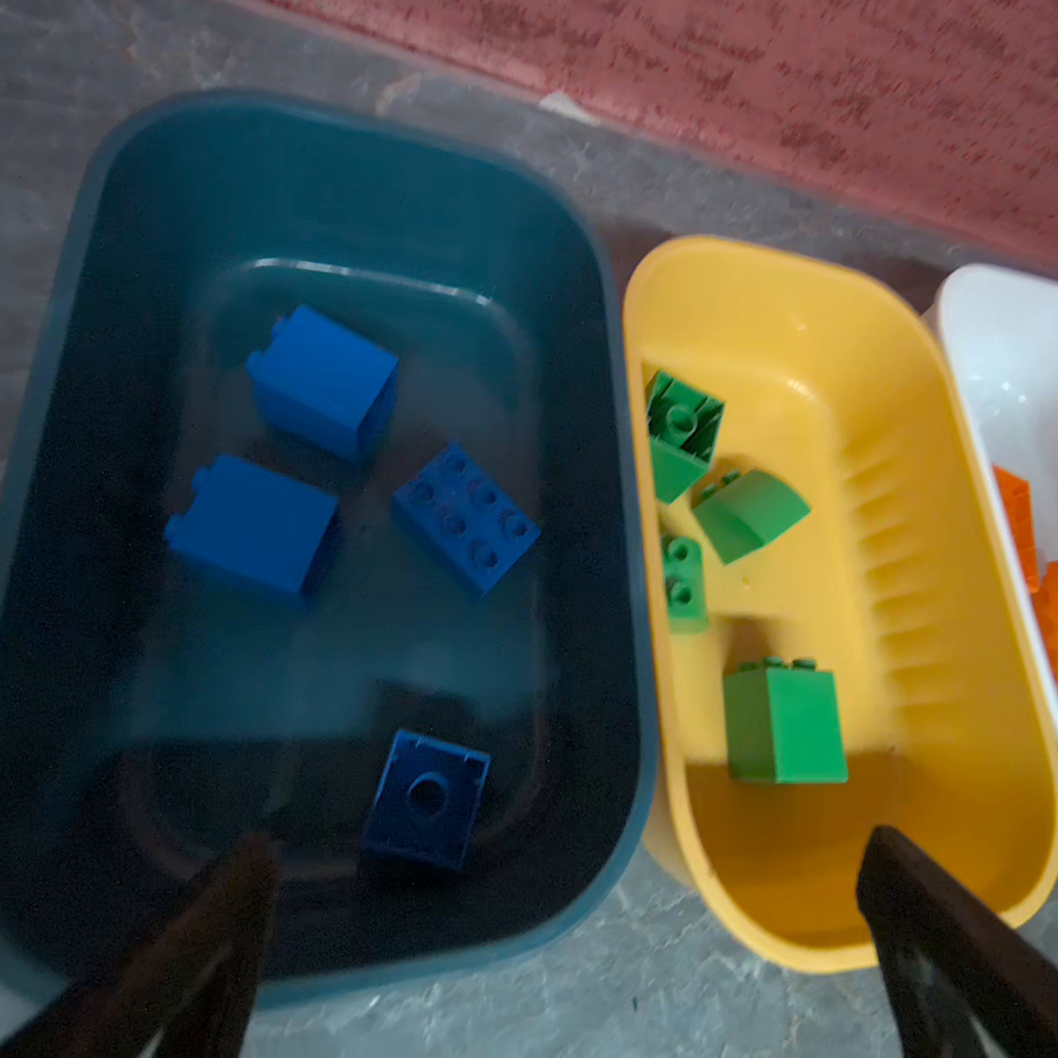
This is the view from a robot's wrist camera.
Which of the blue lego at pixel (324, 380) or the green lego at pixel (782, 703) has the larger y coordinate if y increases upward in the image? The blue lego.
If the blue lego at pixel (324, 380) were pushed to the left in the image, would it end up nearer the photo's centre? No.
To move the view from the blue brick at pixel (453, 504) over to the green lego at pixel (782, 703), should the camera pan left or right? Right.
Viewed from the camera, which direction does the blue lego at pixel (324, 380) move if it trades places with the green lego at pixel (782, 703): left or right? Right.
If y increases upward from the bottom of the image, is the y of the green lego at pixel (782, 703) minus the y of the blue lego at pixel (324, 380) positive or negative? Negative.
